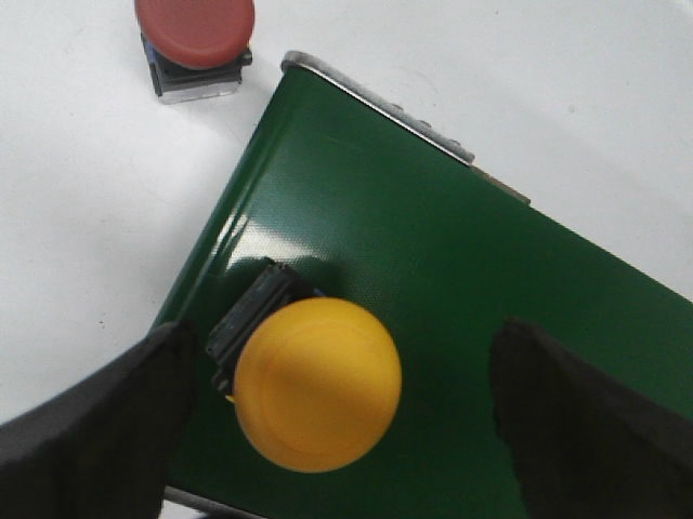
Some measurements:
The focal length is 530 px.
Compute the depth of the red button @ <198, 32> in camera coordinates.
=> Approximately 17.8cm
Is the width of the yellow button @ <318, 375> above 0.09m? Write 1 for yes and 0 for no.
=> 0
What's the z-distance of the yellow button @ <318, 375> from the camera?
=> Approximately 13.0cm
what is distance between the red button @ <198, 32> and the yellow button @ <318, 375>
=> Approximately 12.0cm
